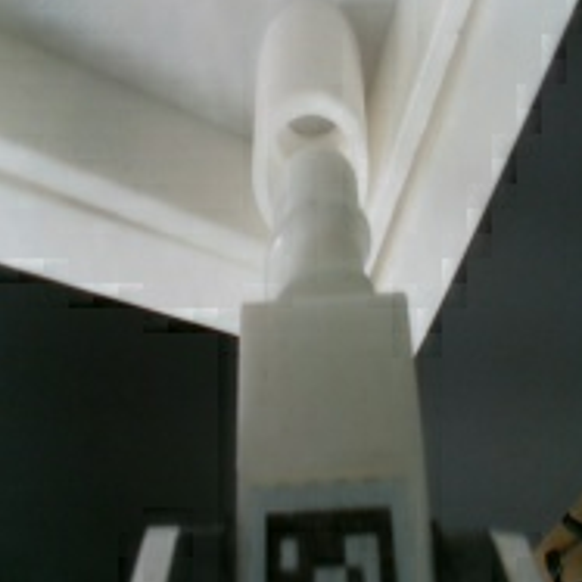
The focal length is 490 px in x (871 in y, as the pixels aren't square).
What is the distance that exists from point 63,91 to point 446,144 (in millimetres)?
112

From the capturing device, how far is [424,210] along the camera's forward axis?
0.144 metres

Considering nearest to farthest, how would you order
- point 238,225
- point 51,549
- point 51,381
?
point 238,225 < point 51,381 < point 51,549

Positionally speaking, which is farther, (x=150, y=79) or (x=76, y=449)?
(x=76, y=449)

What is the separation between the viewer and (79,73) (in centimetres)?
15.4

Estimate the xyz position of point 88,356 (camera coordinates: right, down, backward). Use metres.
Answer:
(-0.090, 0.016, -0.220)

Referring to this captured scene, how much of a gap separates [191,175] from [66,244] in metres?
0.038

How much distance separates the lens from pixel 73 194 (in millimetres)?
142

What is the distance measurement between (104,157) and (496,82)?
0.356 ft

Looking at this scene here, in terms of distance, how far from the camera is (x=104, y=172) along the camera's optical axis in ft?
0.466

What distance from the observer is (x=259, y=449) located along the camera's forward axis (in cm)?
7.4

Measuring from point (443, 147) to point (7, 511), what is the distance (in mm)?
270

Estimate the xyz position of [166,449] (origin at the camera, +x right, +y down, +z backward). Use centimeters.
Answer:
(-6.4, 4.6, -25.2)

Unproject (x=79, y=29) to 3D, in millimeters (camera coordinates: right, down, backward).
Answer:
(-63, -44, -150)

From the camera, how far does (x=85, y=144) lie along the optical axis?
0.472 ft

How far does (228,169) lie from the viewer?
15.5 centimetres

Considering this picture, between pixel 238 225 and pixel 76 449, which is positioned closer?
pixel 238 225

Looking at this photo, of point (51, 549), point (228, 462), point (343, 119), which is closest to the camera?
point (343, 119)

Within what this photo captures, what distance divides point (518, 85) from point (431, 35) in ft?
0.079

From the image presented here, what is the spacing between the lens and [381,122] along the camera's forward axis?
5.72 inches

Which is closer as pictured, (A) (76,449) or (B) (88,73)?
(B) (88,73)

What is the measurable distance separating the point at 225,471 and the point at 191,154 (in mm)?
132

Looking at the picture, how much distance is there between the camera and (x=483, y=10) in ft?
0.388
